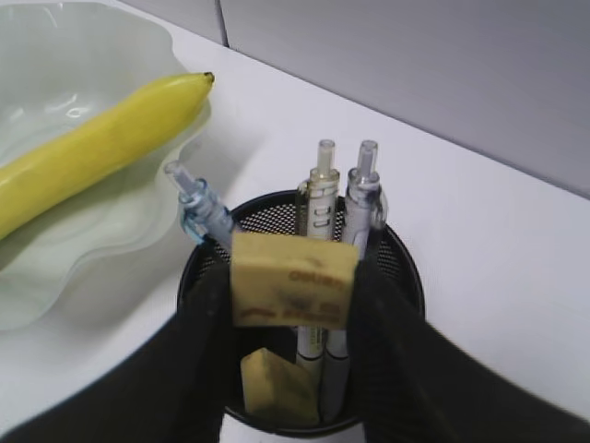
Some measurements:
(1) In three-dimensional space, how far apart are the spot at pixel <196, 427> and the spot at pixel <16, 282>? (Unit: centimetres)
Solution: ~22.4 cm
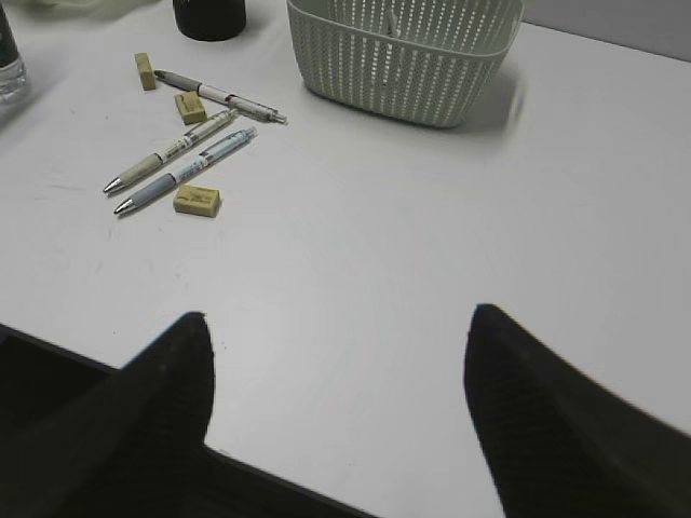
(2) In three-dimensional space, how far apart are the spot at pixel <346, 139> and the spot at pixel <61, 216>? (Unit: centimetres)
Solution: ~24.9 cm
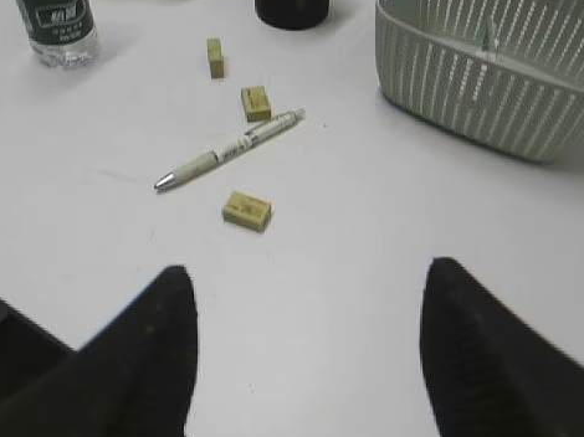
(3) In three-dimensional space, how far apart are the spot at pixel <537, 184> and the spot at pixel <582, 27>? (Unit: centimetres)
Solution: ~15.8 cm
